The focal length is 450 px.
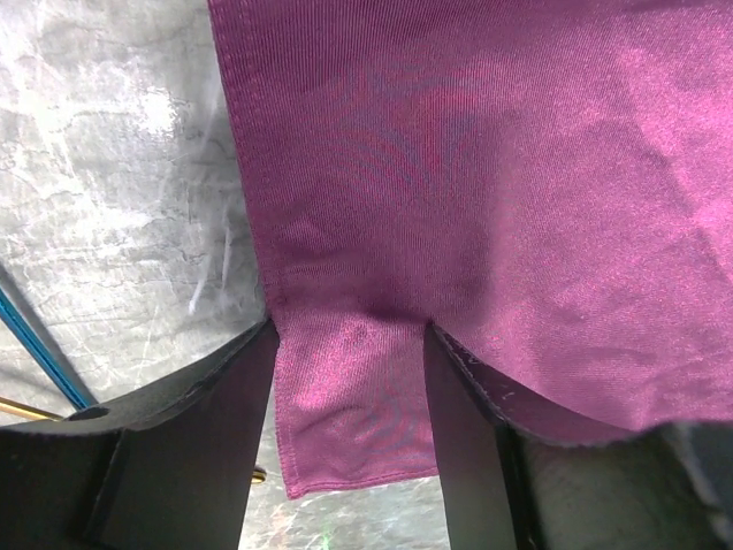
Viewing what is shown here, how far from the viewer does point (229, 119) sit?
0.106 m

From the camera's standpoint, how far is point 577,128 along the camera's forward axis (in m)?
0.120

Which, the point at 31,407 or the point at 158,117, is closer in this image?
the point at 158,117

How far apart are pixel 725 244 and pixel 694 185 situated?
34 millimetres

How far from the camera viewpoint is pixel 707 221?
0.482 ft

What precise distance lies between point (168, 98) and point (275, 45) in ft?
0.090

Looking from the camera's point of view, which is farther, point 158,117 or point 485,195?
point 485,195

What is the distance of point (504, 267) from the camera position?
0.485 feet

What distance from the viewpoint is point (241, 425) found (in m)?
0.110

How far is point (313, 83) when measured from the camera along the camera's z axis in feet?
0.338

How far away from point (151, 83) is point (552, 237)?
11.9 centimetres

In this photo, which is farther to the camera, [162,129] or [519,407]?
[162,129]

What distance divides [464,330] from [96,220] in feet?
0.399

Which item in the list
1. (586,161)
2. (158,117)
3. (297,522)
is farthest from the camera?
(297,522)

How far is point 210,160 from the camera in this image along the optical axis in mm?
112

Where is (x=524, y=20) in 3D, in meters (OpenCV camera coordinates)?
(0.035, -0.057, 0.101)

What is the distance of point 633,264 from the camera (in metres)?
0.155

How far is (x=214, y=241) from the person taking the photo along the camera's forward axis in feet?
0.417

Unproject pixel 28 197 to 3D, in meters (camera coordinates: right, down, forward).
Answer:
(-0.085, -0.019, 0.111)

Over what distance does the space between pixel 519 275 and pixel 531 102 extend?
0.058m

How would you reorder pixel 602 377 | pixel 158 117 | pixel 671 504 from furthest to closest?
1. pixel 602 377
2. pixel 158 117
3. pixel 671 504

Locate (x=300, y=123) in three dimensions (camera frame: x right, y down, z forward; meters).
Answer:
(-0.016, -0.036, 0.109)

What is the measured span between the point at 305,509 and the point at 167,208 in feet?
0.623
